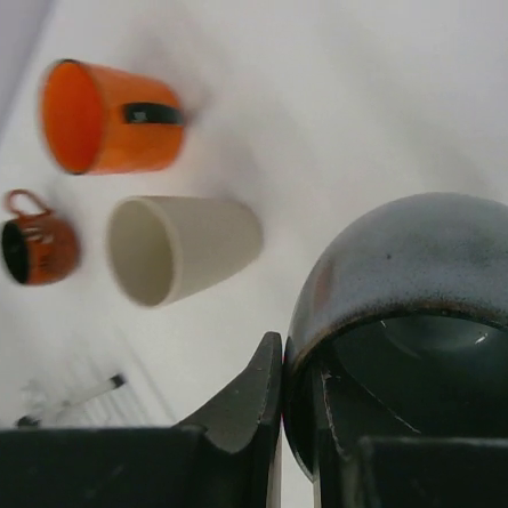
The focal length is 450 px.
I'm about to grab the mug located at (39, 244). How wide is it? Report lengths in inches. The mug located at (39, 244): about 3.2 in.
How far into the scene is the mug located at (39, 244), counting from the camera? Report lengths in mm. It's about 474 mm away.
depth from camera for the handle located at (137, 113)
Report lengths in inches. Its depth is about 12.8 in.
